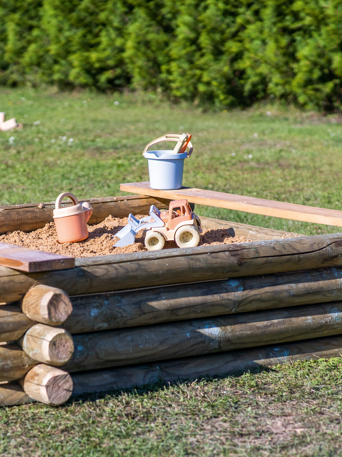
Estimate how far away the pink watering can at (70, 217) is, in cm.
444.5
